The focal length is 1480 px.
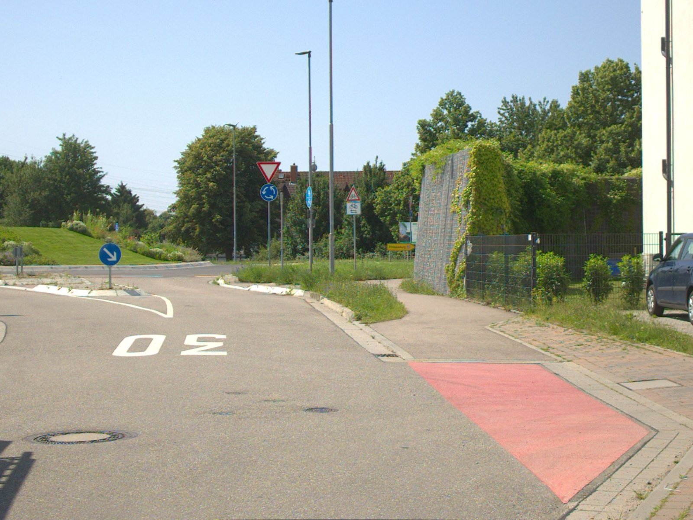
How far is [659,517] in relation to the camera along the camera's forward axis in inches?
321

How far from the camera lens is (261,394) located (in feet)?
47.1

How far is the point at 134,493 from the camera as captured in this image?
8.69m

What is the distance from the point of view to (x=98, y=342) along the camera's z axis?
21343 mm

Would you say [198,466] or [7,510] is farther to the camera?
[198,466]

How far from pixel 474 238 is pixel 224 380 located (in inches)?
854

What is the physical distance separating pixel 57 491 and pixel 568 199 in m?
43.5

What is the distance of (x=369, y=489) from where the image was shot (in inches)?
356

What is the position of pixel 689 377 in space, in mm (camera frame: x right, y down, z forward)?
(3713, 1267, 16131)

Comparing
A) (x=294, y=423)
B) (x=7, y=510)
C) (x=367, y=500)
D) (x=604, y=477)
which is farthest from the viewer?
(x=294, y=423)

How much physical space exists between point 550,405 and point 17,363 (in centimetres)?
740

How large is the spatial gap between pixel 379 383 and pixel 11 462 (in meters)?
6.20

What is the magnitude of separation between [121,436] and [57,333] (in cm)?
1268

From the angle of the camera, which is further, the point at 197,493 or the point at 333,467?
the point at 333,467

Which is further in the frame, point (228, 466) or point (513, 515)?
point (228, 466)

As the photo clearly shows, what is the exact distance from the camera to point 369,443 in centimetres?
1091

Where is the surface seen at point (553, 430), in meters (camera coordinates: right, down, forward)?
(1.66, 1.36, 11.92)

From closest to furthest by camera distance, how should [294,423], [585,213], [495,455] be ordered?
[495,455]
[294,423]
[585,213]

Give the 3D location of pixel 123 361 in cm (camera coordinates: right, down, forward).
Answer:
(-272, 123, 1808)

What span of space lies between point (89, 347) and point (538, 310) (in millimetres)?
10428

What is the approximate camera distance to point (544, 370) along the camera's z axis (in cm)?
1749

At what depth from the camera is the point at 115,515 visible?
316 inches

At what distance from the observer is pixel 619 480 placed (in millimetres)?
9543
